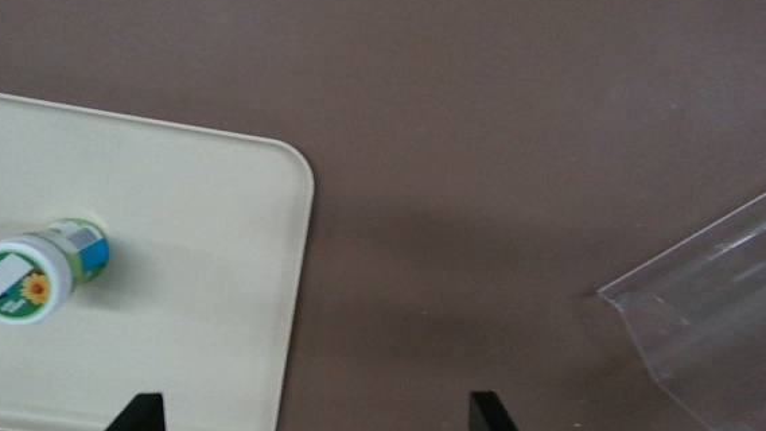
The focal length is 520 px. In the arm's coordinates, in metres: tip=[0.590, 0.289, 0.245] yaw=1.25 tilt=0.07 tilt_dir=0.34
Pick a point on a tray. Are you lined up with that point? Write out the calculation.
Tray: pixel (185, 298)
Where the gripper would land: (326, 226)
Offset right in the picture: about -0.114 m
Offset up in the picture: about -0.054 m
Picture right, in the arm's axes = (cos(yaw), sin(yaw)) = (cos(1.25), sin(1.25)) = (0.315, 0.949)
Picture up, in the arm's axes = (-sin(yaw), cos(yaw)) = (-0.949, 0.315)
Move = offset right * picture right + offset up * picture up = -0.114 * (0.315, 0.949) + (-0.054) * (-0.949, 0.315) = (0.015, -0.125) m
New position = tip + move = (0.590, 0.289) + (0.015, -0.125) = (0.605, 0.164) m
Length of the move = sqrt(0.015^2 + (-0.125)^2) = 0.126 m
Lined up (within 0.02 m)? 0.126 >= 0.02, so no
